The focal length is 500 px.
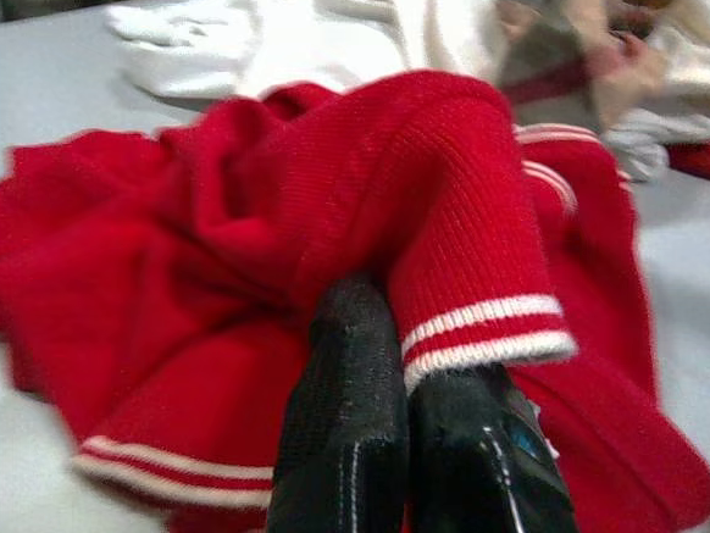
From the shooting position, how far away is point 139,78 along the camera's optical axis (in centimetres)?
41.4

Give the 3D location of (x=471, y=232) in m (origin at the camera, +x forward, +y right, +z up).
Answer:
(0.069, 0.016, 0.005)

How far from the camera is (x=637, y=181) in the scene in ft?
1.07

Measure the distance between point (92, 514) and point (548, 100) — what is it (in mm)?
277

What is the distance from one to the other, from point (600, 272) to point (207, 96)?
12.15 inches

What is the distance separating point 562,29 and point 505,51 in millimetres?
33

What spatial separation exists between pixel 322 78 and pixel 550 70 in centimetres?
14.2

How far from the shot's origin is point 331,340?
0.221ft

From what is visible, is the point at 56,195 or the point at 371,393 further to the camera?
the point at 56,195

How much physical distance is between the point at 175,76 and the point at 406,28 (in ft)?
0.62

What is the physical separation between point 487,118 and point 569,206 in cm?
14.2

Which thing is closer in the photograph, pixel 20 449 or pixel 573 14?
pixel 20 449

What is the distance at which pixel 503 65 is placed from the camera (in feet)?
0.94

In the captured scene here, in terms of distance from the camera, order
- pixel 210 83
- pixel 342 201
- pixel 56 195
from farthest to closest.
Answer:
1. pixel 210 83
2. pixel 56 195
3. pixel 342 201

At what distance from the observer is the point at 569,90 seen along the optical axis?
26.5cm

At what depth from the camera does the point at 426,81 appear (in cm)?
8.8

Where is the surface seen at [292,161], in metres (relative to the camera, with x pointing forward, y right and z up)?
(0.104, -0.013, 0.022)

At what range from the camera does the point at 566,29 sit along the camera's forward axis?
264 millimetres

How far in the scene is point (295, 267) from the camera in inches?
4.17

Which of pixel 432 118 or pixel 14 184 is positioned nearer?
pixel 432 118

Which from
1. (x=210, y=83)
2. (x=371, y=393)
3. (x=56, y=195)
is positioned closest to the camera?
(x=371, y=393)

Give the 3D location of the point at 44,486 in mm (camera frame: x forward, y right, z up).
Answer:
(173, -108, -77)

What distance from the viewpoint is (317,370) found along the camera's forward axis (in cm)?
6.5
